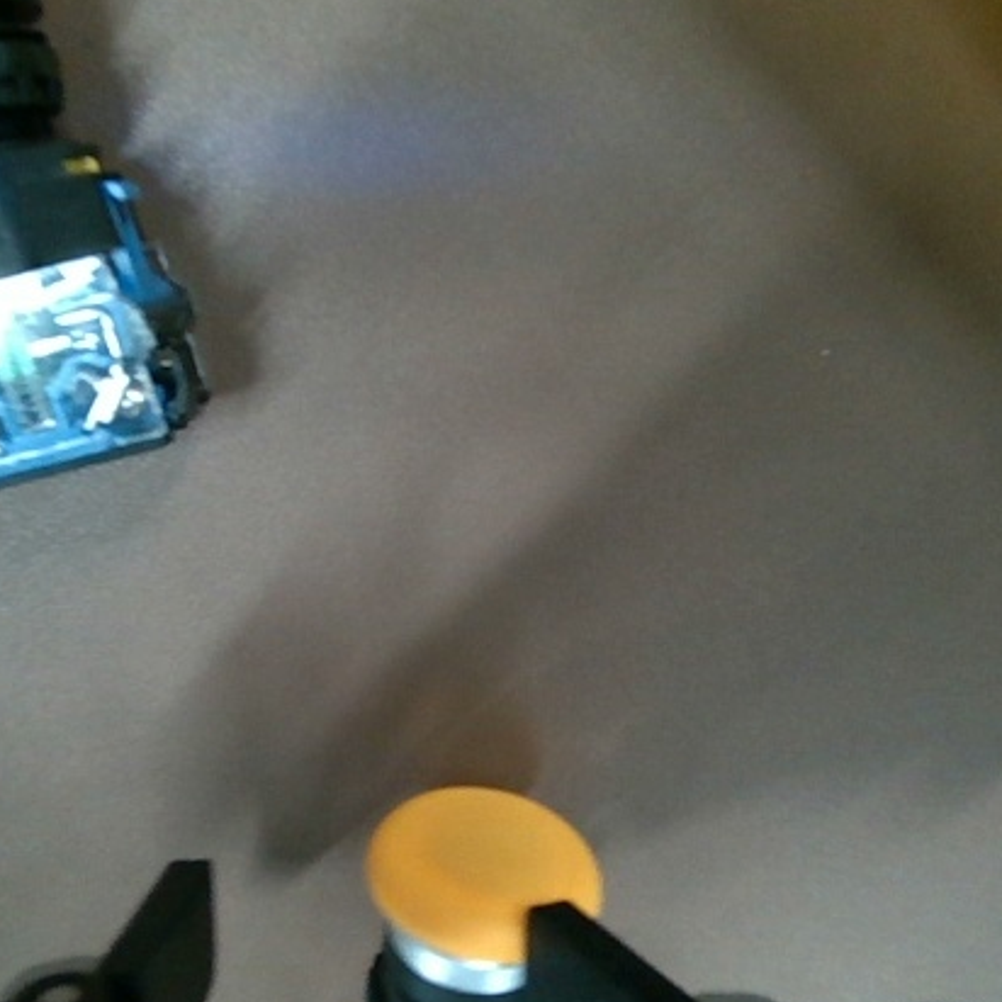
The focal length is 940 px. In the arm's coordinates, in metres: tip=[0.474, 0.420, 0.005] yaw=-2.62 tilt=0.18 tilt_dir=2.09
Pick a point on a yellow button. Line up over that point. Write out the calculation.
Yellow button: at (477, 918)
Spot straight below the gripper: (384, 913)
Offset right in the picture ≈ 0.016 m
Offset up in the picture ≈ 0.015 m
Picture right, in the arm's axes = (cos(yaw), sin(yaw)) = (cos(-2.62), sin(-2.62)) = (-0.867, -0.498)
Picture up, in the arm's axes = (-sin(yaw), cos(yaw)) = (0.498, -0.867)
Move = offset right × picture right + offset up × picture up = 0.016 × (-0.867, -0.498) + 0.015 × (0.498, -0.867) = (-0.006, -0.021) m
New position = tip + move = (0.474, 0.420) + (-0.006, -0.021) = (0.468, 0.399) m
Distance to move = √((-0.006)² + (-0.021)²) = 0.022 m
Lined up already (within 0.02 m)? 0.022 ≥ 0.02, so no
